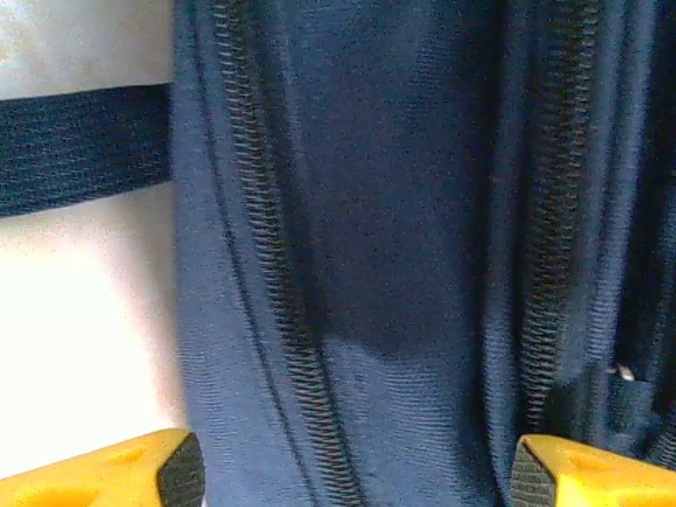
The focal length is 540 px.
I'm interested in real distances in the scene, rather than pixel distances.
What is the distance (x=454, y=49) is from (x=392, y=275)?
0.145 ft

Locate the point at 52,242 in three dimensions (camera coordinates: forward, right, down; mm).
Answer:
(135, -71, -3)

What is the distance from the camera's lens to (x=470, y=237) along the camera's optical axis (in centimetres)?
10.2

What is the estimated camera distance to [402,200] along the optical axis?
10.2 cm

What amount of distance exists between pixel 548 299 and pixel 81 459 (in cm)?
8.0

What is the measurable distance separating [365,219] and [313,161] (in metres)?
0.015

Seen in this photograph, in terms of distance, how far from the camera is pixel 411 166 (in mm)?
101

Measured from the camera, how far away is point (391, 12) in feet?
0.329

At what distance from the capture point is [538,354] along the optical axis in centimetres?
9.7

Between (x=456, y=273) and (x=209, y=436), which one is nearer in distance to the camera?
(x=456, y=273)

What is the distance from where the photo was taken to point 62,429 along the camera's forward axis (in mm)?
143

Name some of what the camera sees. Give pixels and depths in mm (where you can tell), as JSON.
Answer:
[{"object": "pale table", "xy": [34, 340], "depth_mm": 136}, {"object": "dark strap", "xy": [47, 156]}, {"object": "bag", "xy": [389, 272], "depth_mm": 105}]

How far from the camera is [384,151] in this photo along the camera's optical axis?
3.97 inches

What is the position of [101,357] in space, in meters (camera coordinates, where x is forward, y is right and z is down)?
(0.148, -0.065, 0.029)

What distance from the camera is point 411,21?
10.0cm

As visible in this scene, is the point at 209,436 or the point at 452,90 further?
the point at 209,436

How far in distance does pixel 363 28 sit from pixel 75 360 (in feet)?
0.364
